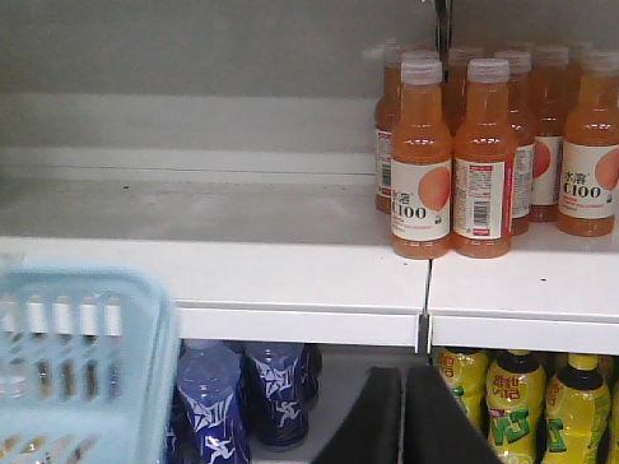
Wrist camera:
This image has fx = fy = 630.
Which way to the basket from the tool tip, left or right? Left
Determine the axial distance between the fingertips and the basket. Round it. ~27cm
